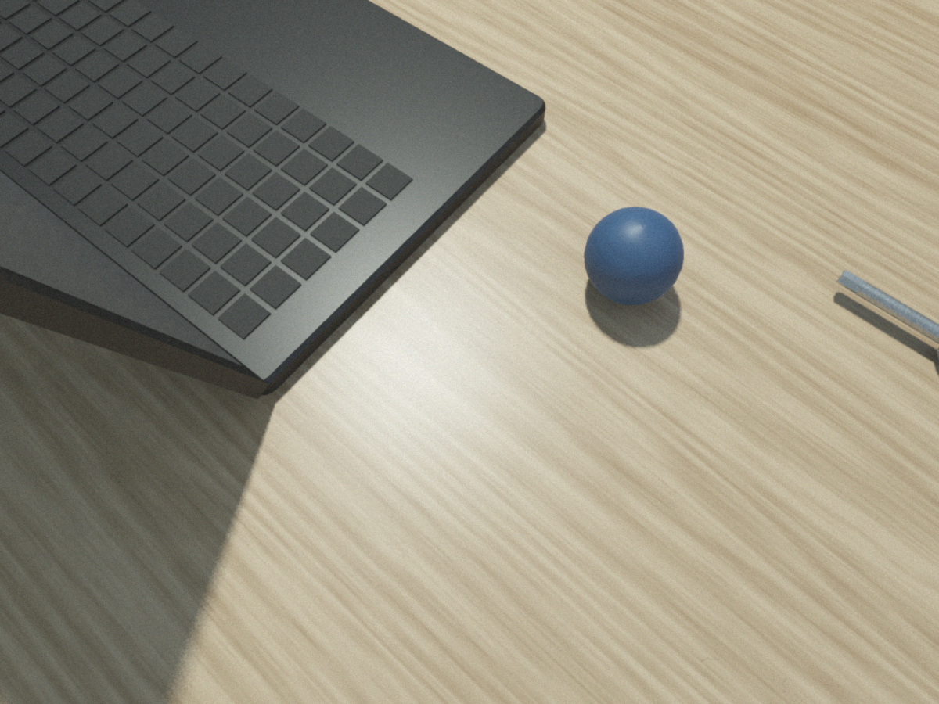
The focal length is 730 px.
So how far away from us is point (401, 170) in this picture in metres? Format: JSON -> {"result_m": 0.352}
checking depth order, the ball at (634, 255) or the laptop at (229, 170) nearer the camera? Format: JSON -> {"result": "ball"}
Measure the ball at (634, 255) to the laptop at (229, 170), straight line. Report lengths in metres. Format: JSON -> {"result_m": 0.196}
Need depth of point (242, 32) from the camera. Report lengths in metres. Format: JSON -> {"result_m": 0.395}
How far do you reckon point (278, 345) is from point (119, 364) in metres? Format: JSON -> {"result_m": 0.073}
